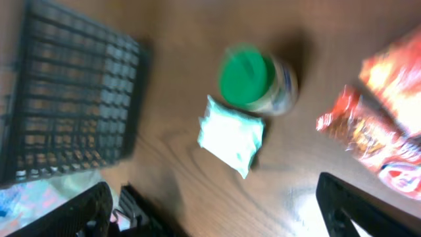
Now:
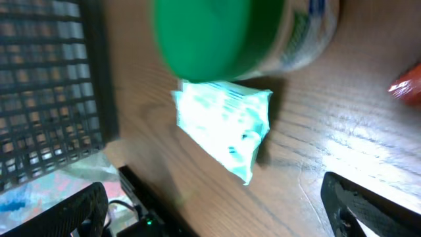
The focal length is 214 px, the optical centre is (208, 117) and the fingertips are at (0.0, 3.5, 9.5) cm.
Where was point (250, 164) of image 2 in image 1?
[247, 167]
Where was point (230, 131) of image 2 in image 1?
[239, 142]
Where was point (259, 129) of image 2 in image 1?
[256, 143]
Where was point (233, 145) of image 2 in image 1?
[239, 152]
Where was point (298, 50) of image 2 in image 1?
[279, 103]
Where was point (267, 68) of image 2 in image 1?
[266, 108]
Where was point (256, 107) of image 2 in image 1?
[256, 128]
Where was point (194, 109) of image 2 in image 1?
[215, 127]
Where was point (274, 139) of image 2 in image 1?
[263, 153]
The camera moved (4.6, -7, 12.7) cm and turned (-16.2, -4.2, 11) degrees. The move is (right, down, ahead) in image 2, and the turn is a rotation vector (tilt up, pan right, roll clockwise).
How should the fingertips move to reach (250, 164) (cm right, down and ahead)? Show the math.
Match in image 1: (247, 167)
Lens distortion: small
Corrected for the turn = (247, 167) rotated by (16.2, 4.2, -11) degrees = (266, 96)
Disparity in y = 96 - 164 = -68 px
Pixels from centre = 96 - 117 = -21 px
Depth = (focal length * move down - pixels from centre * move ahead) / disparity = (214 * (-7) - (-21) * 12.7) / (-68) = (-1498 - (-266.7)) / (-68) = -1231.3 / (-68) = 18.1 cm
Right of the camera = (x - centre x) * depth / focal length = (250 - 208) * 18.1 / 214 = 3.6 cm
Down from the camera = (y - centre y) * depth / focal length = (164 - 117) * 18.1 / 214 = 4.0 cm
Offset = (right, down, depth) - fingertips = (3.6, 4.0, 18.1) - (0.0, 3.5, 9.5) = (3.6, 0.5, 8.6) cm
Between the fingers? no
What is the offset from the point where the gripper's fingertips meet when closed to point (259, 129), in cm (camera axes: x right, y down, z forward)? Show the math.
Match in image 1: (256, 143)
Lens distortion: small
Corrected for the turn = (256, 143) rotated by (16.2, 4.2, -11) degrees = (272, 71)
Disparity in y = 71 - 129 = -58 px
Pixels from centre = 71 - 117 = -46 px
Depth = (focal length * move down - pixels from centre * move ahead) / disparity = (214 * (-7) - (-46) * 12.7) / (-58) = (-1498 - (-584.2)) / (-58) = -913.8 / (-58) = 15.8 cm
Right of the camera = (x - centre x) * depth / focal length = (259 - 208) * 15.8 / 214 = 3.8 cm
Down from the camera = (y - centre y) * depth / focal length = (129 - 117) * 15.8 / 214 = 0.9 cm
Offset = (right, down, depth) - fingertips = (3.8, 0.9, 15.8) - (0.0, 3.5, 9.5) = (3.8, -2.6, 6.3) cm
Between the fingers? no
